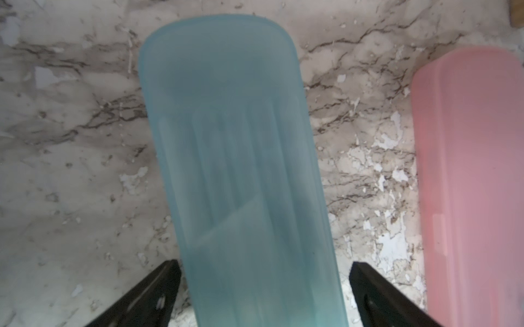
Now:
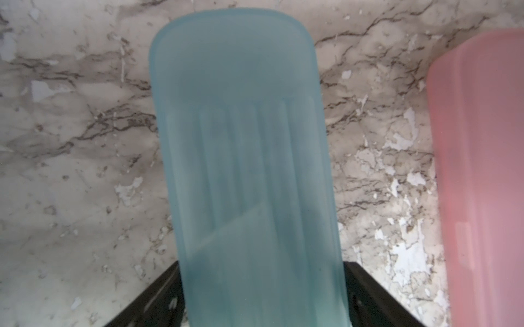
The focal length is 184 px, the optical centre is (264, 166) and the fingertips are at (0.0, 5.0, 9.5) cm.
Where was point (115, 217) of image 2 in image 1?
[119, 206]
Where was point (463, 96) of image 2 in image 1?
[440, 103]
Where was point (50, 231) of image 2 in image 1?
[51, 218]
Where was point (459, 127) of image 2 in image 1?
[437, 131]
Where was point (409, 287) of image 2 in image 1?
[392, 273]
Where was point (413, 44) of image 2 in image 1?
[400, 54]
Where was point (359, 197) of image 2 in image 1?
[350, 191]
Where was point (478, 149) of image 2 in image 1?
[453, 151]
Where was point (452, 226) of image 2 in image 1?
[430, 218]
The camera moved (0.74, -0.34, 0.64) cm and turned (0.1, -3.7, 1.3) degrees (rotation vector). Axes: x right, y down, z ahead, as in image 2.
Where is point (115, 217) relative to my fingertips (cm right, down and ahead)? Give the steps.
Same point in image 1: (119, 206)
Lens distortion: small
With the camera's turn undone = (119, 206) rotated by (-0.1, 3.7, -1.3) degrees = (138, 207)
Shift in x = 138 - 115 = 23 px
Pixels from centre = 138 - 264 = -126 px
Depth = (focal length · move right - pixels from centre · move ahead) / shift = (184 · 0.74 - (-126) · 0.64) / 23 = (136.16 - (-80.64)) / 23 = 216.8 / 23 = 9.4 cm
Right of the camera = (x - centre x) · depth / focal length = (115 - 264) · 9.4 / 184 = -7.6 cm
Down from the camera = (y - centre y) · depth / focal length = (217 - 166) · 9.4 / 184 = 2.6 cm
Offset = (right, down, depth) - fingertips = (-7.6, 2.6, 9.4) - (0.0, 5.0, 9.5) = (-7.6, -2.4, -0.1) cm
Would closing now pinch that exact spot? no
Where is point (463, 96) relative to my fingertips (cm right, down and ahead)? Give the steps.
Same point in image 1: (440, 103)
Lens distortion: small
With the camera's turn undone = (440, 103) rotated by (-0.1, 3.7, -1.3) degrees = (463, 95)
Shift in y = 95 - 96 = -1 px, too small to triangulate
Depth by eye ≈ 10.1 cm
Right of the camera ≈ 10.9 cm
Down from the camera ≈ -3.6 cm
Offset = (right, down, depth) - fingertips = (10.9, -3.6, 10.1) - (0.0, 5.0, 9.5) = (10.9, -8.6, 0.6) cm
Would closing now pinch that exact spot? no
